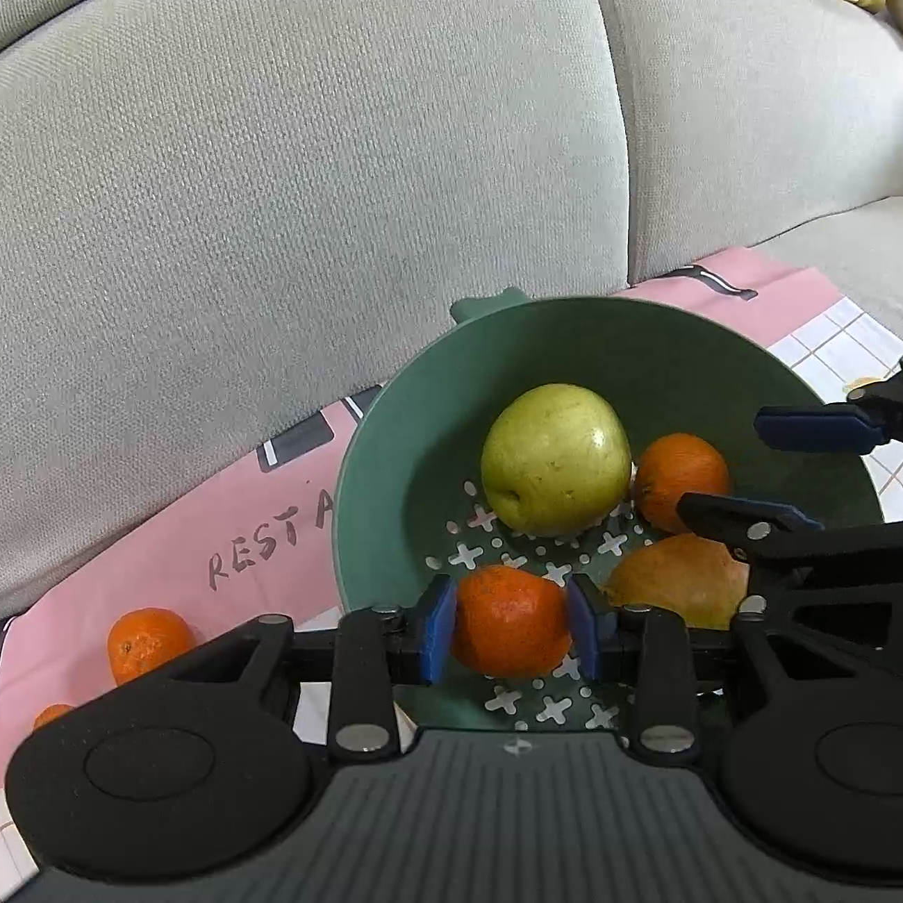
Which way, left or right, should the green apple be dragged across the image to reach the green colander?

Left.

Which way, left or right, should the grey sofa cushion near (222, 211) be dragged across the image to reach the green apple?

Right.

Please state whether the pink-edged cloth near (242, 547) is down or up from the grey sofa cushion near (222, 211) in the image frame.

Down.

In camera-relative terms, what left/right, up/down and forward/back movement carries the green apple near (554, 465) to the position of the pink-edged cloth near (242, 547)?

Left by 5.9 in, down by 1.6 in, forward by 1.2 in.

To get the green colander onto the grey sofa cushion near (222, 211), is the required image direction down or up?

Up.

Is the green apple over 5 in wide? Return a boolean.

False

